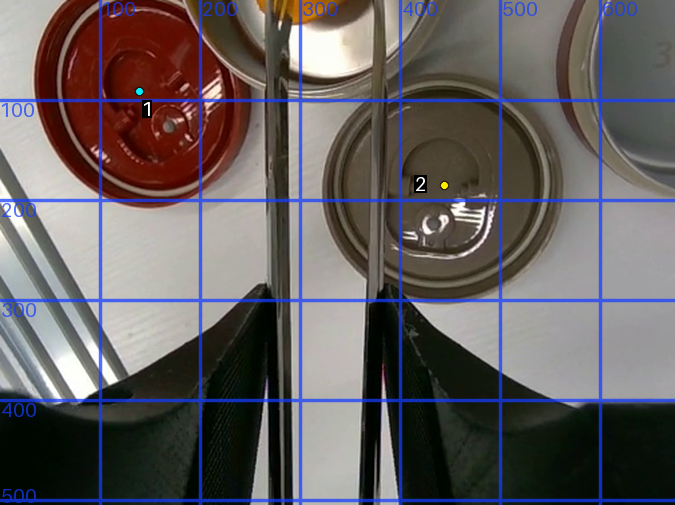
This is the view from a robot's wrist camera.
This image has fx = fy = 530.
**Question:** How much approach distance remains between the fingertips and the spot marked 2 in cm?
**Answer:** Approx. 10.7 centimeters.

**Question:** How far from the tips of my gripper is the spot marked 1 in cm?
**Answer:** The fingertips are 19.2 centimeters from the spot marked 1.

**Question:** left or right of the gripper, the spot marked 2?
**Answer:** Right for the spot marked 2.

